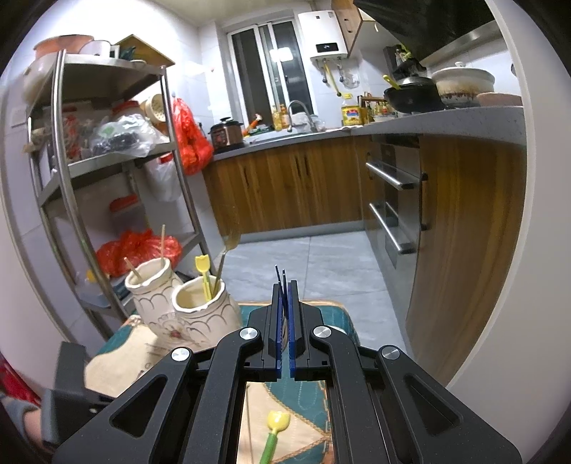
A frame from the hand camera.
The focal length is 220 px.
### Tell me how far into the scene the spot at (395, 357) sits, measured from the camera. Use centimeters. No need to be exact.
About 6 cm from the camera.

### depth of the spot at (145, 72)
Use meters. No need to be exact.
Approximately 0.56 m.

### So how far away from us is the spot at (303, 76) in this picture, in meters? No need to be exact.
Roughly 1.77 m from the viewpoint.

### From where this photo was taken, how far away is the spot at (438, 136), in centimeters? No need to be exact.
Roughly 33 cm from the viewpoint.

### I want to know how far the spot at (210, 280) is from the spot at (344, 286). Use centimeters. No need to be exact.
Somewhere around 97 cm.

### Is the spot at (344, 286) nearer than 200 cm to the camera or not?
Yep.

